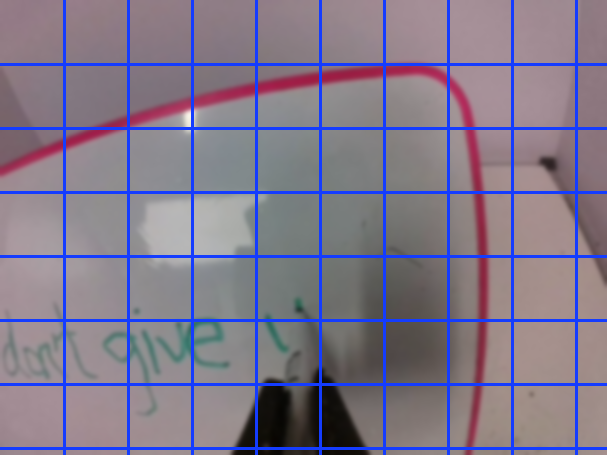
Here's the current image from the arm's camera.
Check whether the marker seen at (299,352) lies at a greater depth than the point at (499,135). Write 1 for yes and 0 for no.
0

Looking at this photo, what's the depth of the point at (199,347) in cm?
14.3 centimeters

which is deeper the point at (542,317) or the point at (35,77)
the point at (35,77)

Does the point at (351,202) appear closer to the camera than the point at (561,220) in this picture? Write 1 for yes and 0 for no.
1

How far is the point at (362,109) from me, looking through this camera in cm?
12.6 centimeters

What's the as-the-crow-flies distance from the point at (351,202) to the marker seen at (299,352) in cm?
6.3 centimeters

